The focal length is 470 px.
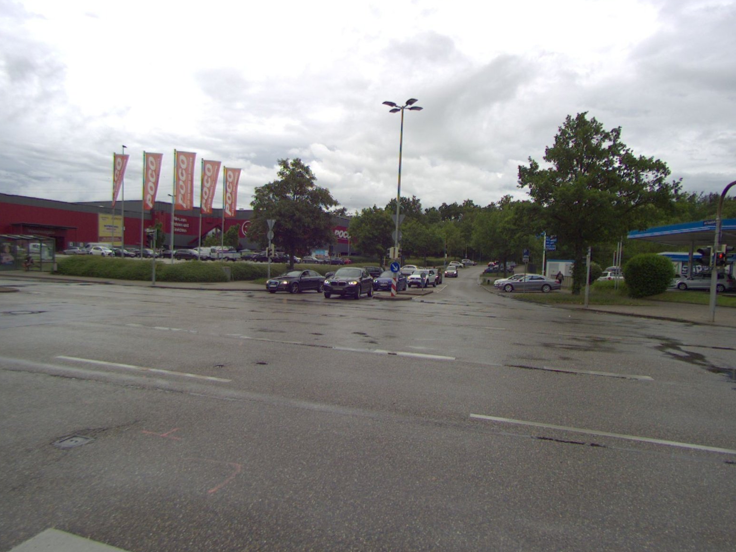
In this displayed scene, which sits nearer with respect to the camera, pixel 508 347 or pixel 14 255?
pixel 508 347

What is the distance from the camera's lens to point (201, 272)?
3316 cm

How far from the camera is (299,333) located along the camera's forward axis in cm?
949

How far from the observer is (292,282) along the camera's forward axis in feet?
89.7

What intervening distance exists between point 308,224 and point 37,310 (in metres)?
25.7

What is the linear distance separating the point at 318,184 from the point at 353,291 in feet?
49.5

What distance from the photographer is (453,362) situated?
7.35 metres

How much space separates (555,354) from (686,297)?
24.8 meters

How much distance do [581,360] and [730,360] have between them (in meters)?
3.25

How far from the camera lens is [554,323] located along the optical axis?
14.0 meters

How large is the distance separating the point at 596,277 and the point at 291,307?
3117 cm

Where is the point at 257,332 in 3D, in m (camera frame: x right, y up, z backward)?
(-2.28, -1.12, -9.41)

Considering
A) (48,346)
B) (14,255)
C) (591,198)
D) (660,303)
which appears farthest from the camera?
(14,255)

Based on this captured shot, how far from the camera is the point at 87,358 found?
6156 mm

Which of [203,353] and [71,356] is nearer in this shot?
[71,356]

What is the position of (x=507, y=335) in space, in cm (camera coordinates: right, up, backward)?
(312, -128, -1072)

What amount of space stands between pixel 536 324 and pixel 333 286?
12.4 metres

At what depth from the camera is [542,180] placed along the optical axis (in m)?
28.4

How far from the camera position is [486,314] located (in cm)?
1606

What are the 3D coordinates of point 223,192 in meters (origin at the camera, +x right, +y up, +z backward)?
(-12.28, 6.76, -38.81)

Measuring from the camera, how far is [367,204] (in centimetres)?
5780

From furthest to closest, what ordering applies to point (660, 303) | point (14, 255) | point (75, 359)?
1. point (14, 255)
2. point (660, 303)
3. point (75, 359)

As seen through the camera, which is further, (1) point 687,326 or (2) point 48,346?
(1) point 687,326
